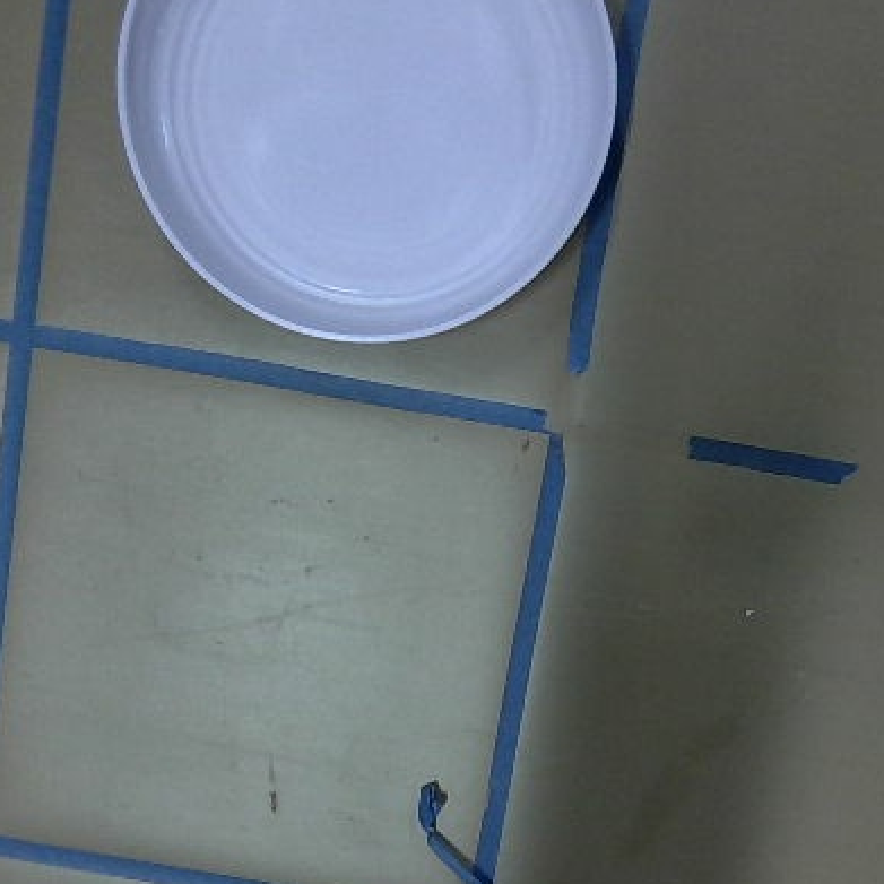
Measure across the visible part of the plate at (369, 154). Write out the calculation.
True span: about 19.2 cm
Edges: (130, 158), (604, 158)
Span in the image = 604 - 130 = 474 px
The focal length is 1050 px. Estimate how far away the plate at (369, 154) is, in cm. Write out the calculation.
Depth = focal length * true span / span in the image = 1050 * 19.2 / 474 = 42.5 cm
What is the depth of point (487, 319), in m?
0.455
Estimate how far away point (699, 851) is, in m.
0.489
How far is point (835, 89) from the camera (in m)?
0.439
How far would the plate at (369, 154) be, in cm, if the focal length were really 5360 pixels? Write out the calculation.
Depth = focal length * true span / span in the image = 5360 * 19.2 / 474 = 217.1 cm
